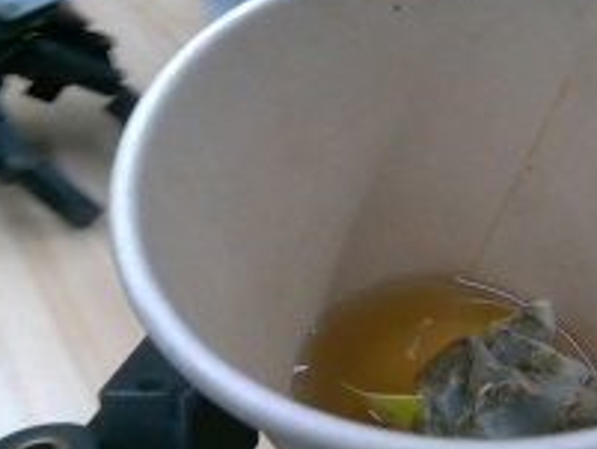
Depth-wise, which is further back, the spot at pixel <72, 349> or the spot at pixel <69, 13>? The spot at pixel <69, 13>.
Estimate depth: the spot at pixel <120, 22>. A rough figure will do. 558 millimetres.
Is the spot at pixel <63, 382> nearer the camera than the spot at pixel <43, 43>, or is it the reverse? The spot at pixel <63, 382>.
what's the real distance the spot at pixel <69, 13> to the spot at pixel <90, 227>
A rough figure will do. 123 millimetres.
The spot at pixel <90, 227> — depth? A rough figure will do. 382 millimetres.
What depth does the camera see the spot at pixel <46, 310> at? A rough figure will do. 339 millimetres.
